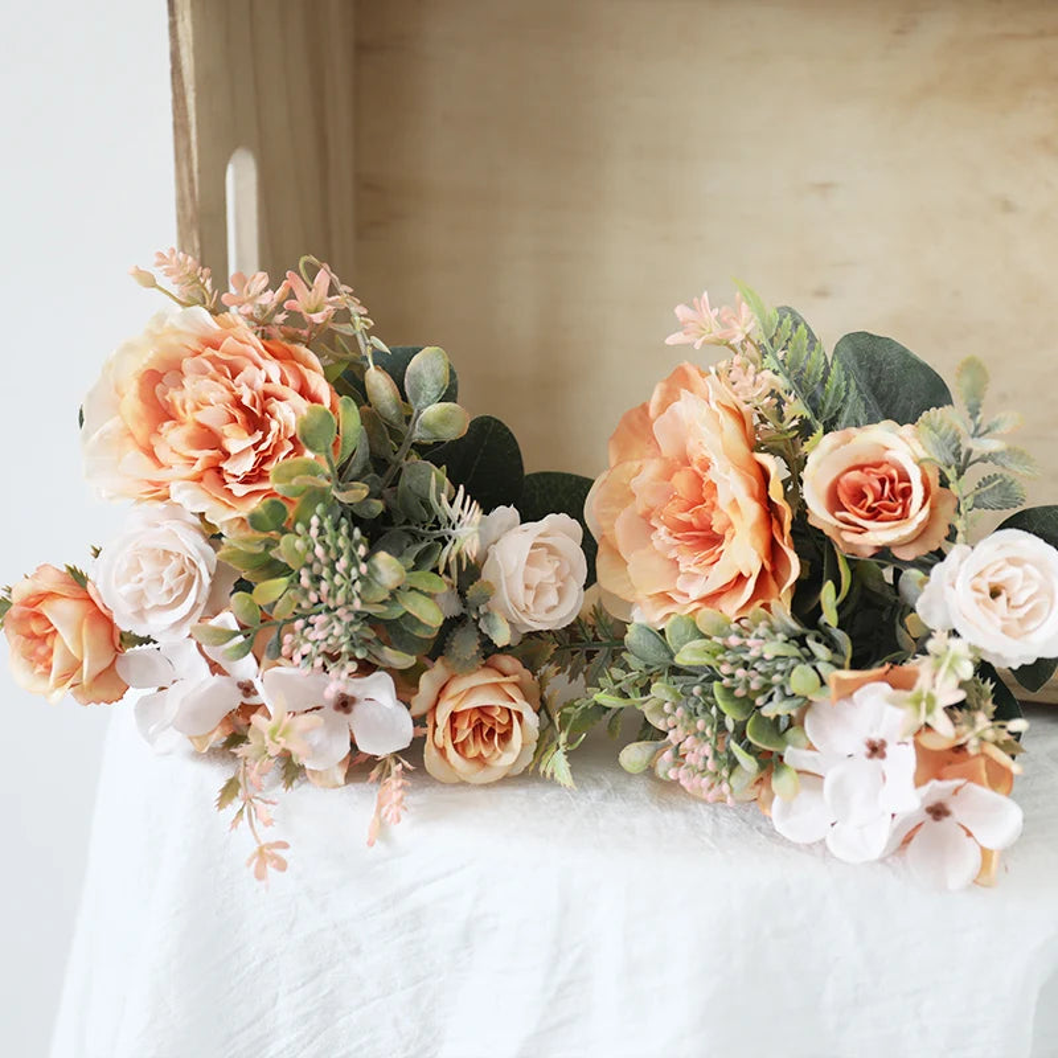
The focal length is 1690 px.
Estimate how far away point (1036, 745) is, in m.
0.771
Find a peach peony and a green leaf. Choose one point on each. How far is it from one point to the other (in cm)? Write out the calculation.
Peach peony: pixel (691, 507), depth ≈ 68.9 cm
Green leaf: pixel (888, 381), depth ≈ 70.0 cm
Offset across the image ≈ 9.8 cm
Depth offset = 70.0 − 68.9 = 1.1 cm
Distance = √(offset across the image² + depth offset²) = √(9.8² + 1.1²) = 9.9 cm
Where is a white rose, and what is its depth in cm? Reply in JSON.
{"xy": [158, 573], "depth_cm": 69.0}
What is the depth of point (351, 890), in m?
0.690
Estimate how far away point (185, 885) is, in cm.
69.4
